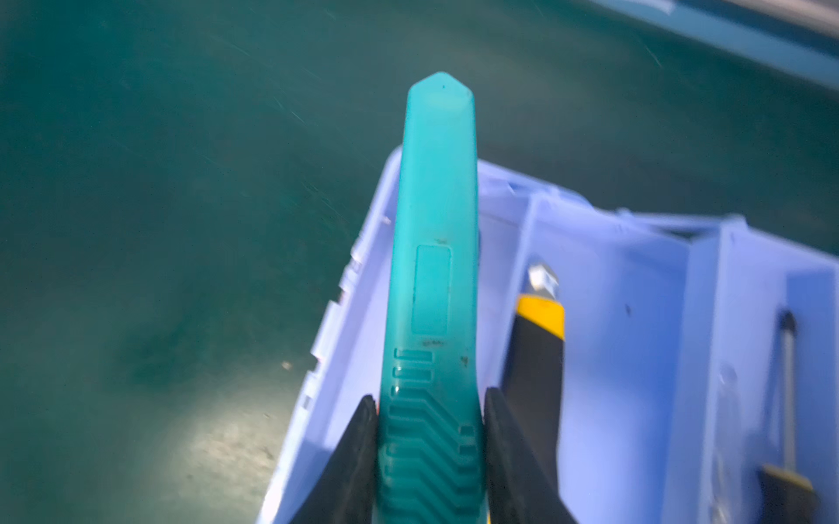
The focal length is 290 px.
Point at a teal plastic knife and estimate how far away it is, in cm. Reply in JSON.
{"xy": [429, 481], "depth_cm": 7.4}
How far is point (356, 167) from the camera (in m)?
0.283
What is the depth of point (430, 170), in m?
0.099
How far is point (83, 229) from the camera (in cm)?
25.9
